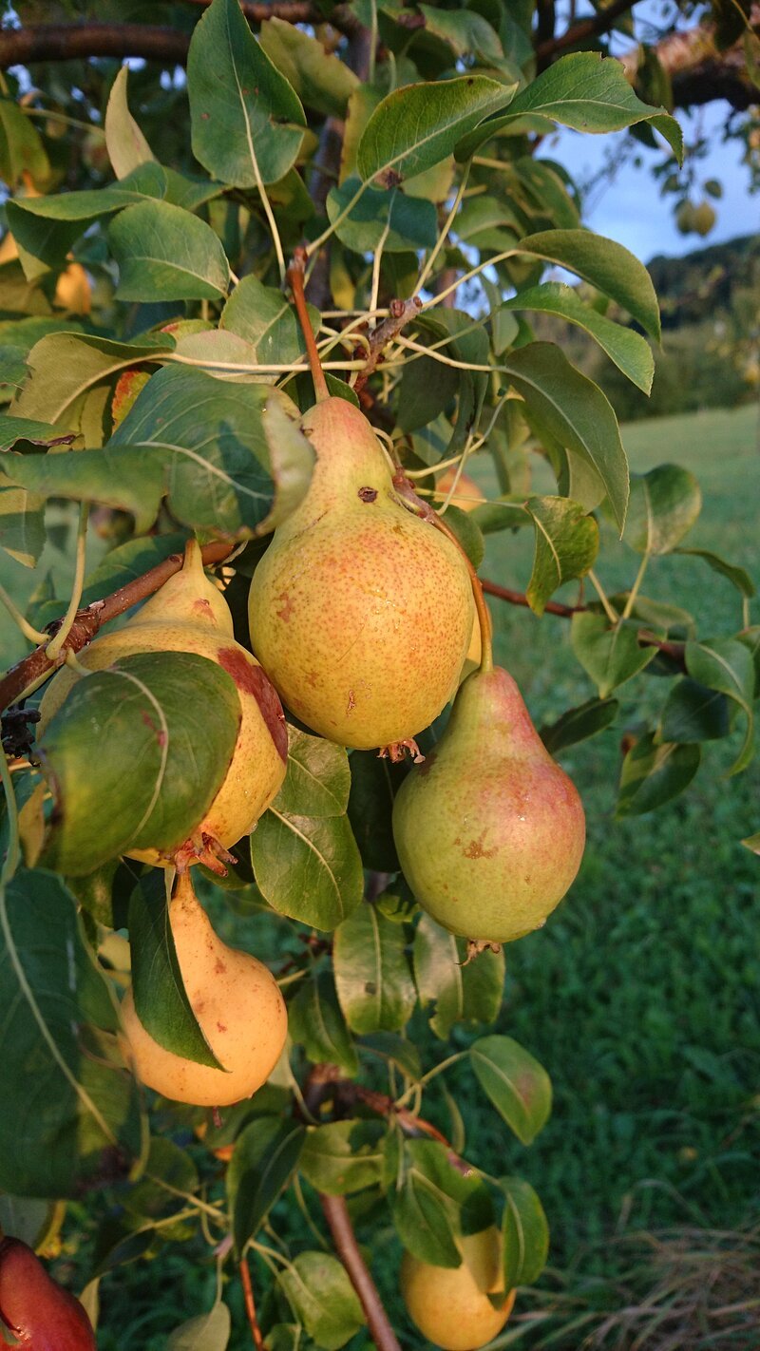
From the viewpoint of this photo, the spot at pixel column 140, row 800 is 282 mm away.
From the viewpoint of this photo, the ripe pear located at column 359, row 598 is 324 mm away.
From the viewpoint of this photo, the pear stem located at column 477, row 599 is 397 mm away.
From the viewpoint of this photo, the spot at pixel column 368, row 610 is 324 mm away.
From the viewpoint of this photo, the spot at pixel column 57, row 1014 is 296 mm away.
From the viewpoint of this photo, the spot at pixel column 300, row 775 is 375 mm away.
